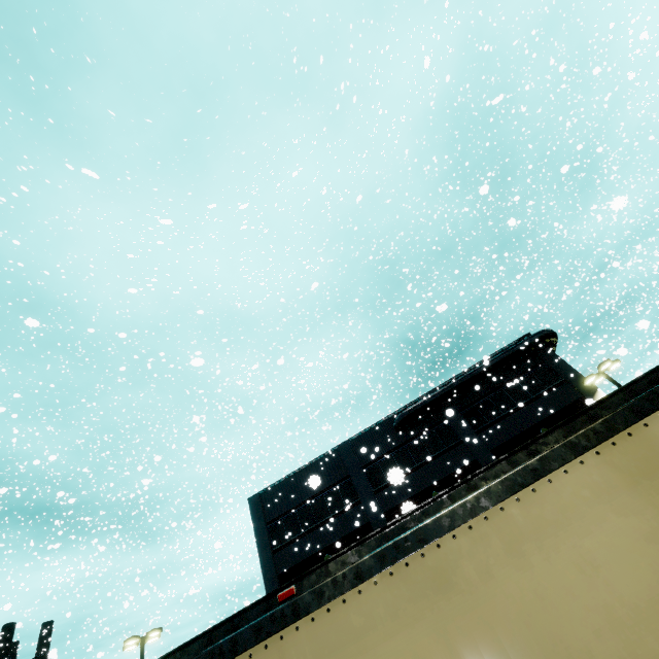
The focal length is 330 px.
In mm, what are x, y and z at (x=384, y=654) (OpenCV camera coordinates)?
(326, 1925, 1952)

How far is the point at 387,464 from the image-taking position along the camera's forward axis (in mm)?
23328

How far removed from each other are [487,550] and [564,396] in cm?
2455

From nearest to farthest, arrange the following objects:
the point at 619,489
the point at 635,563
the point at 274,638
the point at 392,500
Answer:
the point at 635,563 < the point at 619,489 < the point at 274,638 < the point at 392,500

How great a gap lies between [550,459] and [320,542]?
23741mm

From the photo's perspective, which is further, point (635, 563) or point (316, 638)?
point (316, 638)

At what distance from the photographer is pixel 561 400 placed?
21.6 metres

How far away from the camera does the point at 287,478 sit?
83.0ft

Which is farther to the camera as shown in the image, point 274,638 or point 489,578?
point 274,638

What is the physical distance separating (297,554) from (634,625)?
2458 cm

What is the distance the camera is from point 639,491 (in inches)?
77.4

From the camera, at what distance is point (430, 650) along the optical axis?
6.21 ft

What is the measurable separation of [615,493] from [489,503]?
0.71 m

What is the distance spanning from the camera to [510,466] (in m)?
2.31

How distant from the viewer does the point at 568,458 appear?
218cm

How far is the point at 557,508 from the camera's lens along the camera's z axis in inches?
81.1

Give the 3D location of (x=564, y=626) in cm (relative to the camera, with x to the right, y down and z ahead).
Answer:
(126, 159, 176)

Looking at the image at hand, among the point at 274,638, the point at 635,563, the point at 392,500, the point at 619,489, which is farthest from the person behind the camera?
the point at 392,500

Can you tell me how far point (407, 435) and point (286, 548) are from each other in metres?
11.3

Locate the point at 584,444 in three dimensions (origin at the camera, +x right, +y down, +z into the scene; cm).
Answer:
(170, 76, 219)

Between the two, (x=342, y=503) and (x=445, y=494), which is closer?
(x=445, y=494)

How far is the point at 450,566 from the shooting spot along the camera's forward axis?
2.08 metres

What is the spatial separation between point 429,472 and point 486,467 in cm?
2208
